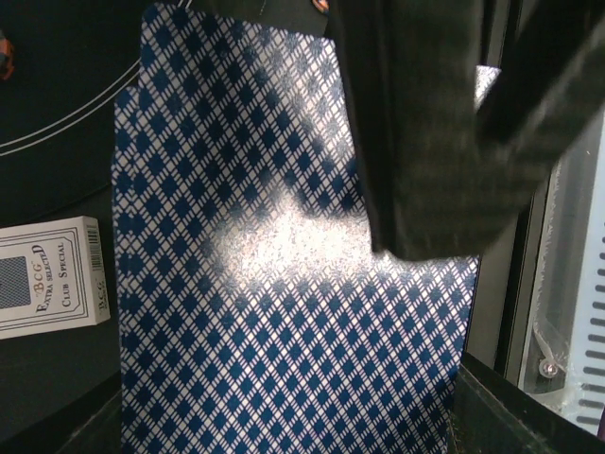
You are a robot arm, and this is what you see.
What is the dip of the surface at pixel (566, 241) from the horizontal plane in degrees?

0°

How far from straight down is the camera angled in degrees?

4°

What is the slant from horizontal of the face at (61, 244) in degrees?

2°

